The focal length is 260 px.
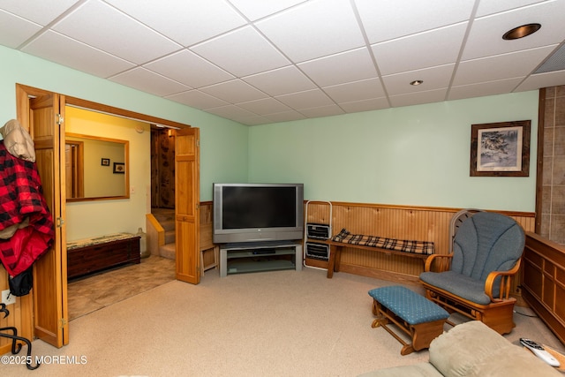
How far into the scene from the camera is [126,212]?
15.8ft

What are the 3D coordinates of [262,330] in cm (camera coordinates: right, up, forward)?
(-19, -137, 252)

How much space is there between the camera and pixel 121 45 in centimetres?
207

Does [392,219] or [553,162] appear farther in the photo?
[392,219]

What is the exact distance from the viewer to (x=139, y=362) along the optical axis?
6.77 feet

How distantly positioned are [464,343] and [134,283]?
3.80m

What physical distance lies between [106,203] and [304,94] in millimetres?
3829

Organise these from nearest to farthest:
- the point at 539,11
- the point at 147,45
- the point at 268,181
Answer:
the point at 539,11
the point at 147,45
the point at 268,181

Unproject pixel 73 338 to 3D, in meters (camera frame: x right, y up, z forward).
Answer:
(-1.88, -1.35, 2.36)

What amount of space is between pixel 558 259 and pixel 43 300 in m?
4.53

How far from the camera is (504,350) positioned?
1.24 m

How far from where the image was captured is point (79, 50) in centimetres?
217

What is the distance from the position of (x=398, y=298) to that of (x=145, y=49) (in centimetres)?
309

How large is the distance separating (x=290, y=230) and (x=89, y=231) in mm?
3277

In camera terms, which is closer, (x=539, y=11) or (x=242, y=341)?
(x=539, y=11)

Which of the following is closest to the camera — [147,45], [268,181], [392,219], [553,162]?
[147,45]

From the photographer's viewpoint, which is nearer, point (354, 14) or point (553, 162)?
point (354, 14)

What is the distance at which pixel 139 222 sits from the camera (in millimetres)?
5016

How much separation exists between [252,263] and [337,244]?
4.83 feet

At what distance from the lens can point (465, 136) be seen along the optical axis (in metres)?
3.41

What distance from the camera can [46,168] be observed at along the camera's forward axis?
222 centimetres

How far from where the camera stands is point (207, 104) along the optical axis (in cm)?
370

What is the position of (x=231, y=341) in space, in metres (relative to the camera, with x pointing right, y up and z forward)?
(-0.45, -1.37, 2.35)
